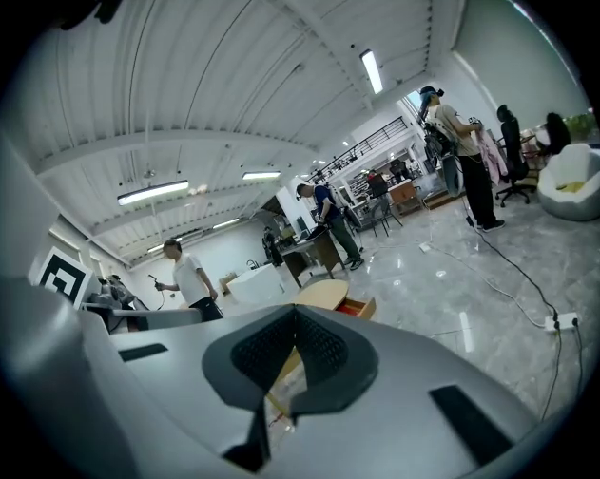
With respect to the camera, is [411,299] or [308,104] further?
[308,104]

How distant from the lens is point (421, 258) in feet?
4.665

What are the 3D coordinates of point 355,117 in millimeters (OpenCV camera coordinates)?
(1491, -3254, 2974)

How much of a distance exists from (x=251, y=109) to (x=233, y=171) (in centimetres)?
168.2

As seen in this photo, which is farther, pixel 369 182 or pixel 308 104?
pixel 369 182

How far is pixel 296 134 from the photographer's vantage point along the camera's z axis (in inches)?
113.08

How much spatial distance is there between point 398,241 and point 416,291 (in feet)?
4.299

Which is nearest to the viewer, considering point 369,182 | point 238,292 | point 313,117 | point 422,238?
point 422,238

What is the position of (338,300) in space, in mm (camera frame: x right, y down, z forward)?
(249, 403, 886)

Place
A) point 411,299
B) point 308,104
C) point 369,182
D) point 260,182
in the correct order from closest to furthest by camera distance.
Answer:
point 411,299 → point 308,104 → point 369,182 → point 260,182

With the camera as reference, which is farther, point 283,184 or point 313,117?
point 283,184

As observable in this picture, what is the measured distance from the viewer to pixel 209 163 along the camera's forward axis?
232.5 cm

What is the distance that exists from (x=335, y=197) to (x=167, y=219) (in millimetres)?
4359

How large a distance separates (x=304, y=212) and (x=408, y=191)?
3.304 m

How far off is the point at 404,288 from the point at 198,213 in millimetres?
5332

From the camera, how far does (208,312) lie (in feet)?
4.864

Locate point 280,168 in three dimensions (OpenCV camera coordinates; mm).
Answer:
(-635, -2258, 4247)

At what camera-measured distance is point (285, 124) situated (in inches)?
94.17

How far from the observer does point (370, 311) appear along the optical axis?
783 millimetres

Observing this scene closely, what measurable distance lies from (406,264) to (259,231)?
5.182 metres

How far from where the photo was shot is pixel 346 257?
2899mm

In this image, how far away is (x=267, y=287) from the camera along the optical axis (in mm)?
2909

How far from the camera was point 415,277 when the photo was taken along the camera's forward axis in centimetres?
124.2
